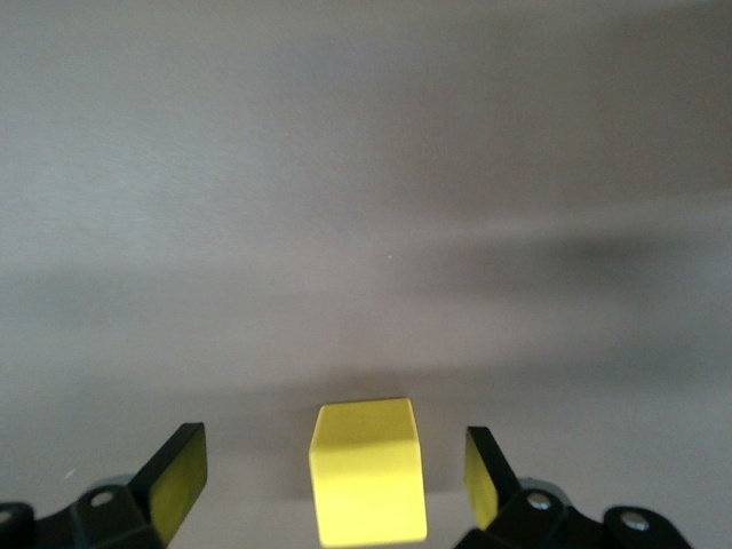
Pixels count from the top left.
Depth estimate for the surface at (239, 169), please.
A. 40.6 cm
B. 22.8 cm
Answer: B
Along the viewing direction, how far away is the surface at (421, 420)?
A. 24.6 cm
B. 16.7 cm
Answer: A
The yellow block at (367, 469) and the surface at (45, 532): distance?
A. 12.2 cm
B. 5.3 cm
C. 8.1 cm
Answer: A
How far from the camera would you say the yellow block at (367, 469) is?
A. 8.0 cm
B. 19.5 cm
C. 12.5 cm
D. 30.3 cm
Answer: B
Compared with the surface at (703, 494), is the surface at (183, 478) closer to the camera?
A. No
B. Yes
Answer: B
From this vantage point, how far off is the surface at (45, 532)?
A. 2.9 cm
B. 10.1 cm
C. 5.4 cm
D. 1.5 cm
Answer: B
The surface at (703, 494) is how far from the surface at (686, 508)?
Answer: 1.2 cm
